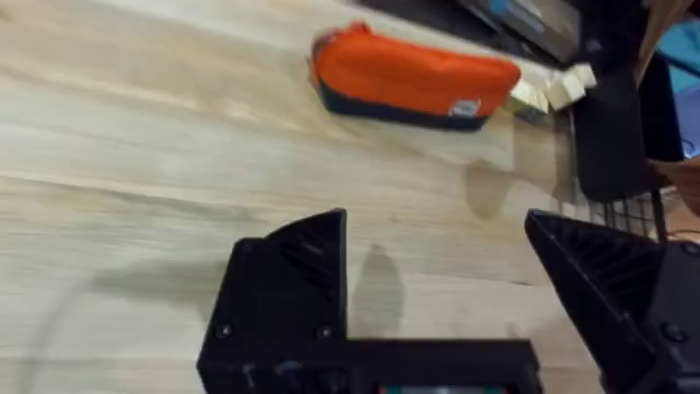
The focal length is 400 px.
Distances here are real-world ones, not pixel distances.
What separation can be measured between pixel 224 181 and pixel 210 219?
0.04 meters

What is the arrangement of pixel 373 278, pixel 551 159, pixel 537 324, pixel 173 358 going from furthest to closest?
pixel 551 159, pixel 537 324, pixel 373 278, pixel 173 358

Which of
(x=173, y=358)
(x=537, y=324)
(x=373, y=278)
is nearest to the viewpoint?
(x=173, y=358)

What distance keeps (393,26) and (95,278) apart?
17.70 inches

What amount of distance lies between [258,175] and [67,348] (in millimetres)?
213

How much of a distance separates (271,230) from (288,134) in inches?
4.27

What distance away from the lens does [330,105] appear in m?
0.44

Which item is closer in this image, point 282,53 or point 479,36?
point 282,53

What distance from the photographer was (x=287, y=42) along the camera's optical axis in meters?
0.46

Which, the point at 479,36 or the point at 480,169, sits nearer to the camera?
the point at 480,169

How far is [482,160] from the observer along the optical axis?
20.25 inches

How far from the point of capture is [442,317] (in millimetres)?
426

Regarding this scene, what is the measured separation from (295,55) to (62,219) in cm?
28.8

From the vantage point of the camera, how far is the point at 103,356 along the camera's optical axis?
0.32m

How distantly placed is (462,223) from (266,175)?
235 millimetres

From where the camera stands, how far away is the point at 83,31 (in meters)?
0.39

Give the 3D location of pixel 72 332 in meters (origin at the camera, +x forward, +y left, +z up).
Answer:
(0.315, 0.217, -0.104)

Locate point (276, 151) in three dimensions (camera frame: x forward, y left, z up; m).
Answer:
(0.419, 0.074, 0.052)

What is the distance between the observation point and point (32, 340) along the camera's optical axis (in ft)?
1.00

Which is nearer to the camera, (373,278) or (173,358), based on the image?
(173,358)

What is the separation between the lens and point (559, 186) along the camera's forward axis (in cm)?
54.8

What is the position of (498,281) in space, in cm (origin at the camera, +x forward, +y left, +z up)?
(46.5, -17.7, -9.4)

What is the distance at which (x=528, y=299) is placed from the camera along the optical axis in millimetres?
472
